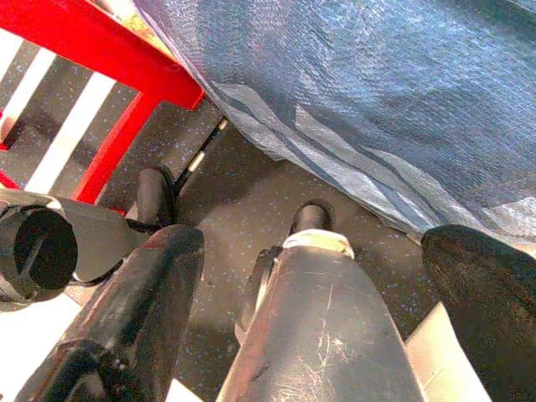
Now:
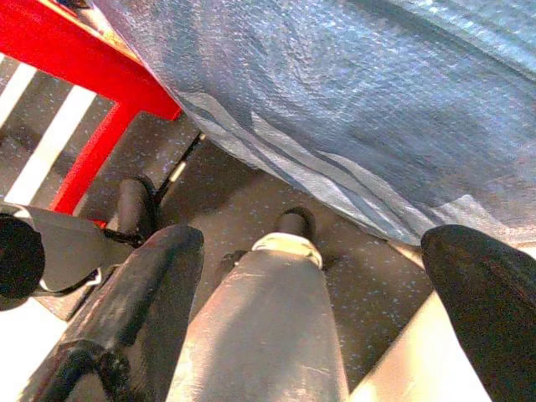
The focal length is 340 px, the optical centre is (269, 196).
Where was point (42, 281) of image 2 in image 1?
[74, 272]
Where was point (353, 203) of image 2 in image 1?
[387, 198]
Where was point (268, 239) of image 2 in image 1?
[303, 234]
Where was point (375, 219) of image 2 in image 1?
[409, 214]
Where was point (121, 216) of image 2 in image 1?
[141, 206]
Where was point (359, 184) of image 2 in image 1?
[401, 181]
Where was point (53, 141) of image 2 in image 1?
[72, 130]
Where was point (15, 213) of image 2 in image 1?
[47, 204]
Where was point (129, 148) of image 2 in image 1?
[148, 137]
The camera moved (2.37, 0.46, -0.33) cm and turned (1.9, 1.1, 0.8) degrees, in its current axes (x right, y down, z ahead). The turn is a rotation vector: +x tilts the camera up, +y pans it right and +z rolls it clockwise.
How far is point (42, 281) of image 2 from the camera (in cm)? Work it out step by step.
Same point in image 1: (74, 272)
Lens distortion: small
Without the rotation = (74, 272) rotated by (-1.9, -1.1, -0.8) degrees = (65, 288)
Shift in x = 65 - 42 = 23 px
Pixels from centre = 65 - 269 = -204 px
Depth = (focal length · move right - pixels from centre · move ahead) / shift = (340 · 2.37 - (-204) · (-0.33)) / 23 = (805.8 - 67.32) / 23 = 738.48 / 23 = 32.1 cm
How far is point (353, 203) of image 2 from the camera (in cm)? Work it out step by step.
Same point in image 1: (387, 198)
Lens distortion: small
Without the rotation = (387, 198) rotated by (-1.9, -1.1, -0.8) degrees = (380, 208)
Shift in x = 380 - 353 = 27 px
Pixels from centre = 380 - 269 = 111 px
Depth = (focal length · move right - pixels from centre · move ahead) / shift = (340 · 2.37 - 111 · (-0.33)) / 27 = (805.8 - (-36.63)) / 27 = 842.43 / 27 = 31.2 cm
